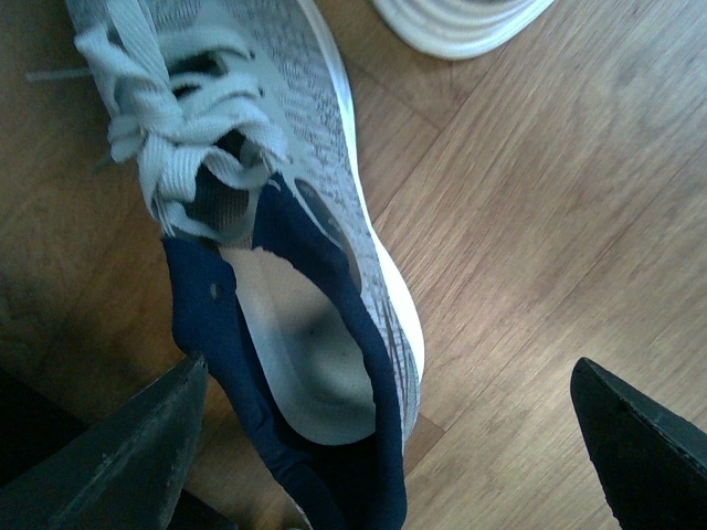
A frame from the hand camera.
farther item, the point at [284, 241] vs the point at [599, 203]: the point at [599, 203]
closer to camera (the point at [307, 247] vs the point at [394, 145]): the point at [307, 247]
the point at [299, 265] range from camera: 11.5 cm
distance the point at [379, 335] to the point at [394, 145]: 10.7 cm
